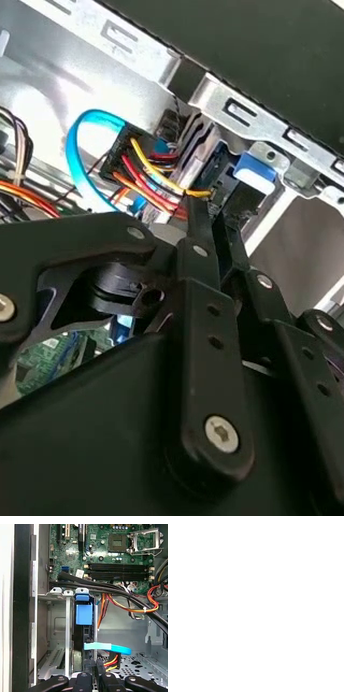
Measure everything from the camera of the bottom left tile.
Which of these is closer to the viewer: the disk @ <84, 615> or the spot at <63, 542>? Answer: the disk @ <84, 615>
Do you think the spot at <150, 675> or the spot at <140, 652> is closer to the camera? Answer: the spot at <150, 675>
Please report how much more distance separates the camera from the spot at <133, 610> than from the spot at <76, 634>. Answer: about 5.7 centimetres
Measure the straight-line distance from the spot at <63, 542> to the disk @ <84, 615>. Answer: about 21.5 centimetres
